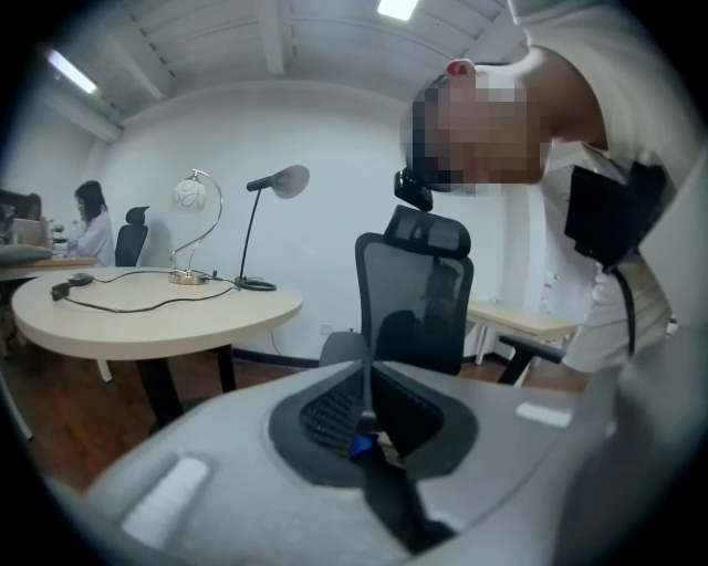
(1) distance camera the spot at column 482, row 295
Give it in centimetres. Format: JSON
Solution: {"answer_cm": 128.9}
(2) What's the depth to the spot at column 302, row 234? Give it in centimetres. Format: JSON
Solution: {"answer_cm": 98.9}
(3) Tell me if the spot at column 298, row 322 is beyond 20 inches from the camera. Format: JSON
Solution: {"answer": true}
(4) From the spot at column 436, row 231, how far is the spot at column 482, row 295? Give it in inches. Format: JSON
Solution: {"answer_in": 48.4}
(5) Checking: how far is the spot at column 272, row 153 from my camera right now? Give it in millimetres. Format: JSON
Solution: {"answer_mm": 883}
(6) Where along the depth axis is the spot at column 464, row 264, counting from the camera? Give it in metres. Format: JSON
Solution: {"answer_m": 0.514}
